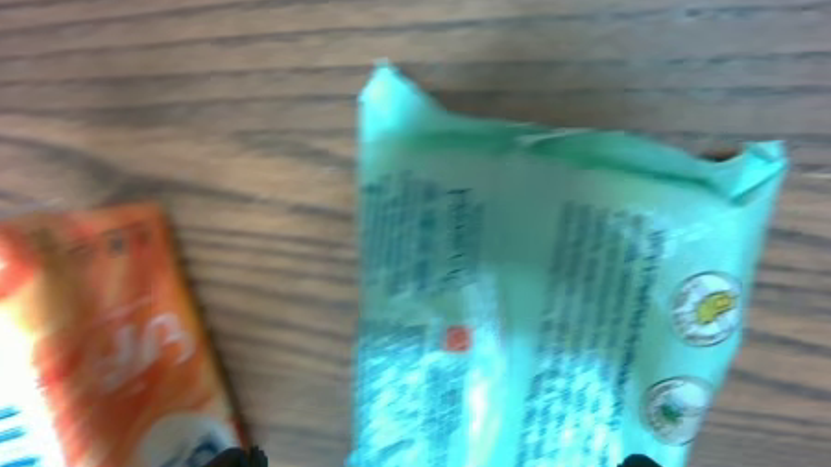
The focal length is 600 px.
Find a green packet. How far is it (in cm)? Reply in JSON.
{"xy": [564, 240], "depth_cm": 10.5}
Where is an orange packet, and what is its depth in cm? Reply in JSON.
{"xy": [37, 322], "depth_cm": 10.7}
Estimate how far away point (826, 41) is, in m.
0.114
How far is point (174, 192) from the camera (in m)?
0.147
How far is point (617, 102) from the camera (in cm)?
12.3
